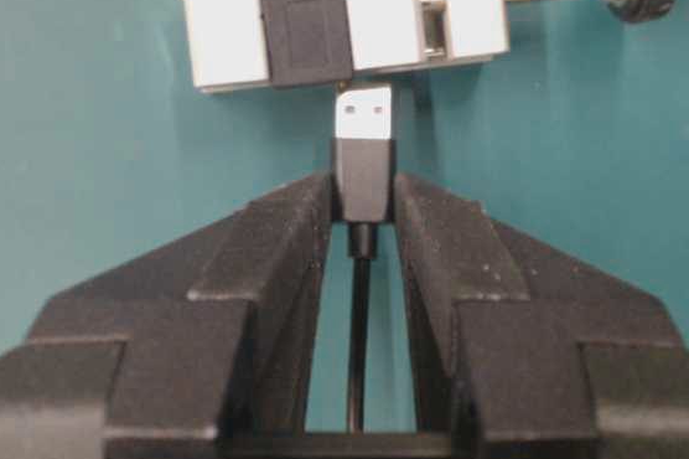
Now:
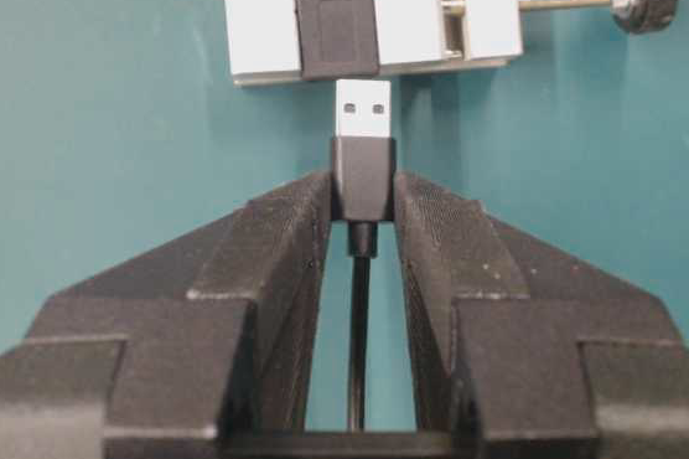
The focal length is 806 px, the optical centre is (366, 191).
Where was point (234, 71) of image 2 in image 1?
[198, 83]
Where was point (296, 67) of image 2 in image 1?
[264, 75]
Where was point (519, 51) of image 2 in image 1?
[505, 48]
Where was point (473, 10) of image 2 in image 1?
[455, 6]
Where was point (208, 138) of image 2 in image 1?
[177, 149]
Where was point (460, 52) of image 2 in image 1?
[442, 50]
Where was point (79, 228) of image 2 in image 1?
[45, 250]
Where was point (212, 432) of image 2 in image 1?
on the gripper
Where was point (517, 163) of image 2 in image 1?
[507, 163]
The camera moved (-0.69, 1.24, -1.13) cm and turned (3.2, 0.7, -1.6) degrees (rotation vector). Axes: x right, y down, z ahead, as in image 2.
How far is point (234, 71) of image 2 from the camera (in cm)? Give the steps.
Same point in image 1: (198, 83)
Lens distortion: small
With the camera's turn undone = (198, 83) rotated by (-3.2, -0.7, 1.6) degrees = (191, 124)
Parallax in y = 124 - 71 = 53 px
Pixels from centre = 124 - 191 = -67 px
Depth = (focal length * move down - pixels from centre * move ahead) / parallax = (806 * 1.24 - (-67) * (-1.13)) / 53 = (999.44 - 75.71) / 53 = 923.73 / 53 = 17.4 cm
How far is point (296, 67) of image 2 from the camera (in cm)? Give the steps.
Same point in image 1: (264, 75)
Lens distortion: small
With the camera's turn undone = (264, 75) rotated by (-3.2, -0.7, 1.6) degrees = (257, 118)
Parallax in y = 118 - 67 = 51 px
Pixels from centre = 118 - 191 = -73 px
Depth = (focal length * move down - pixels from centre * move ahead) / parallax = (806 * 1.24 - (-73) * (-1.13)) / 51 = (999.44 - 82.49) / 51 = 916.95 / 51 = 18.0 cm
